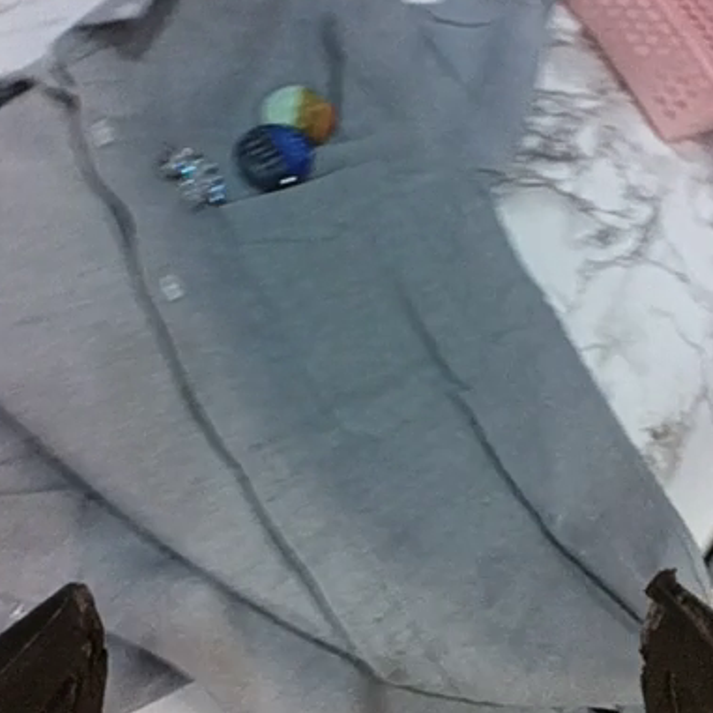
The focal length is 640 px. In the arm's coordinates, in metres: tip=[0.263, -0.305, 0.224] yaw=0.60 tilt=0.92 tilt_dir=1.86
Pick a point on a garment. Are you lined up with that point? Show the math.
Garment: at (298, 420)
Going straight down, the gripper lands at: (216, 593)
Gap right in the image ≈ 0.035 m
Gap up in the image ≈ 0.079 m
Image right, in the arm's axes = (cos(yaw), sin(yaw)) = (cos(0.60), sin(0.60)) = (0.825, 0.565)
Image up, in the arm's axes = (-sin(yaw), cos(yaw)) = (-0.565, 0.825)
Move = gap right · image right + gap up · image up = 0.035 · (0.825, 0.565) + 0.079 · (-0.565, 0.825) = (-0.016, 0.085) m
New position = tip + move = (0.263, -0.305) + (-0.016, 0.085) = (0.247, -0.220) m
Distance to move = √((-0.016)² + 0.085²) = 0.086 m
Lined up (within 0.02 m)? 0.086 ≥ 0.02, so no
